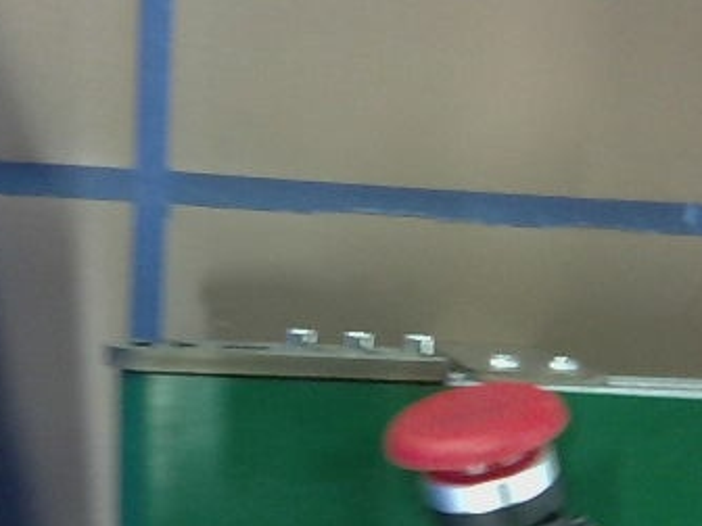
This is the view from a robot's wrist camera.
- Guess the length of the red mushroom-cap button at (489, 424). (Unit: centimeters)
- I'd say 4.4 cm.
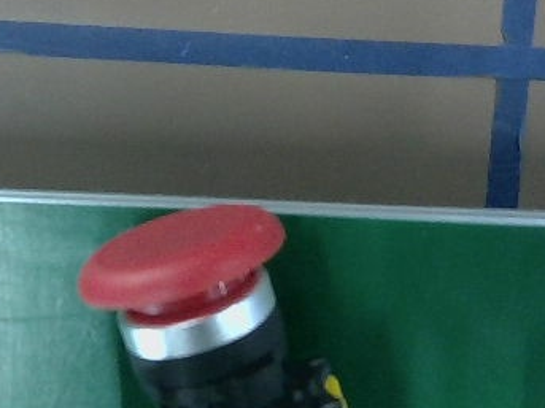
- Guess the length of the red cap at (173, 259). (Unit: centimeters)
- I'd say 4.0 cm.
